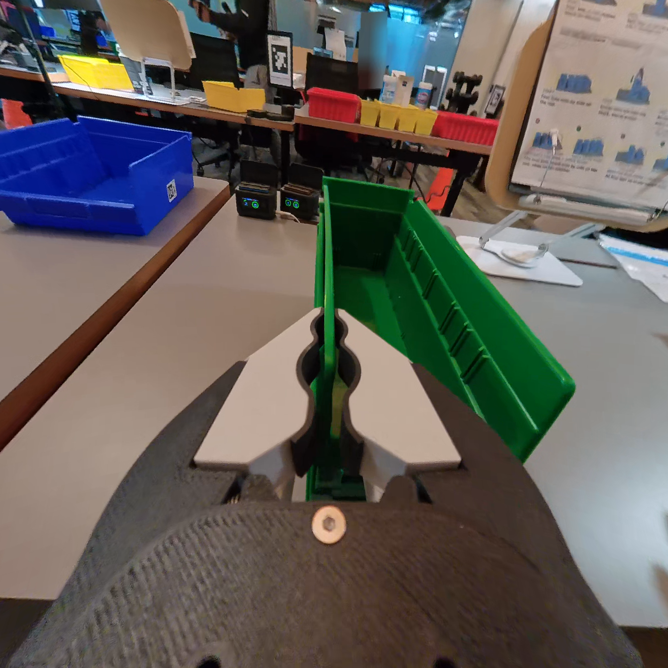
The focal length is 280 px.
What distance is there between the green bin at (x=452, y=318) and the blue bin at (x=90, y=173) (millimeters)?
Looks like 753 mm.
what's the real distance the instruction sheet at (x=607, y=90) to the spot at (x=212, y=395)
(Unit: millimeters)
It's about 643 mm.
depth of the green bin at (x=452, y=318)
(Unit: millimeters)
Close to 209 mm.
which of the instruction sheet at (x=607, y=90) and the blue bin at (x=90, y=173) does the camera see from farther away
The blue bin is farther.
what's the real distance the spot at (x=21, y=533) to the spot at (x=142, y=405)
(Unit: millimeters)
Roughly 101 mm in a straight line.
